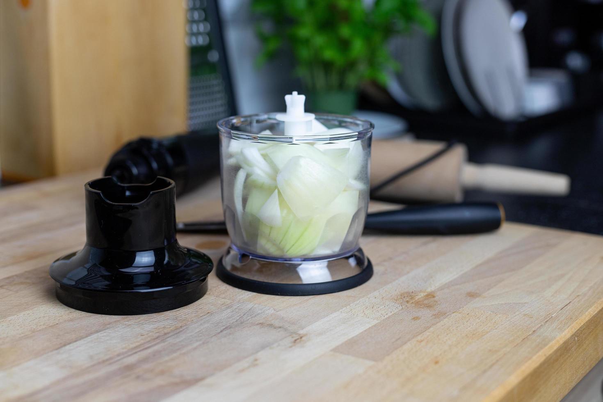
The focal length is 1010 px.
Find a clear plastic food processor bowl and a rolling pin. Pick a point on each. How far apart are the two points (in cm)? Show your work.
Clear plastic food processor bowl: at (293, 200), depth ≈ 68.7 cm
Rolling pin: at (450, 173), depth ≈ 96.1 cm
Offset across the image ≈ 14.9 cm
Depth offset = 96.1 − 68.7 = 27.4 cm
Distance = √(offset across the image² + depth offset²) = √(14.9² + 27.4²) = 31.2 cm
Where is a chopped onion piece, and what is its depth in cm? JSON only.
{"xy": [309, 186], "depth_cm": 68.4}
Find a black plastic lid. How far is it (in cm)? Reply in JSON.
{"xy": [131, 253], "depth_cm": 67.6}
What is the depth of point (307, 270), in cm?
71.3
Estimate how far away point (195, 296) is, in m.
0.69
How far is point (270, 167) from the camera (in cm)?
69.2
